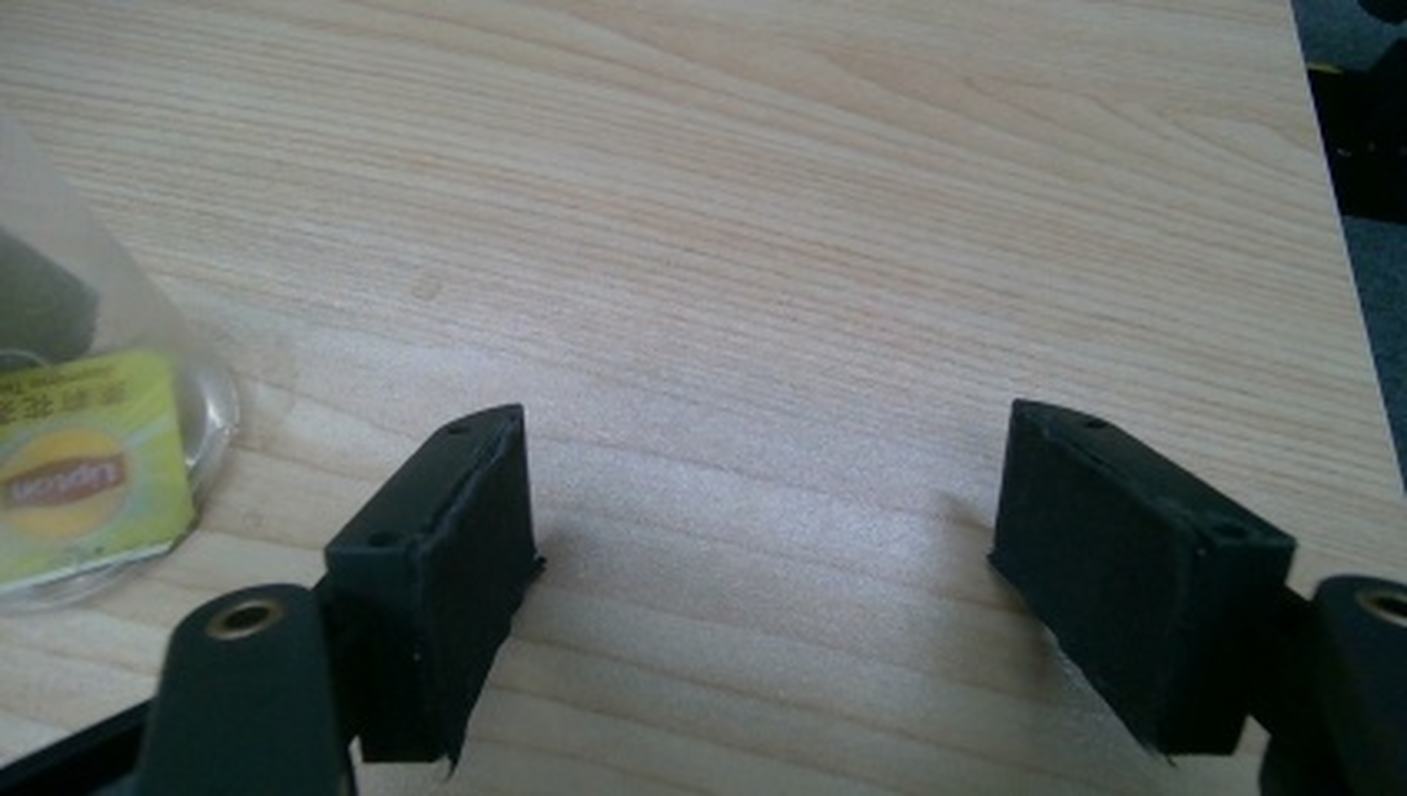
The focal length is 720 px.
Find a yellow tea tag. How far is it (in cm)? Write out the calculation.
Position in the image: (94, 492)
Edges: (66, 366), (100, 565)
Span in pixels = sqrt((100 - 66)^2 + (565 - 366)^2) = 202 px
Physical span: about 2.9 cm
Depth = focal length * physical span / span in pixels = 720 * 2.9 / 202 = 10.3 cm
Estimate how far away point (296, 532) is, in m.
0.107
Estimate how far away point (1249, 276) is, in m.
0.131
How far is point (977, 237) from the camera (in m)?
0.136
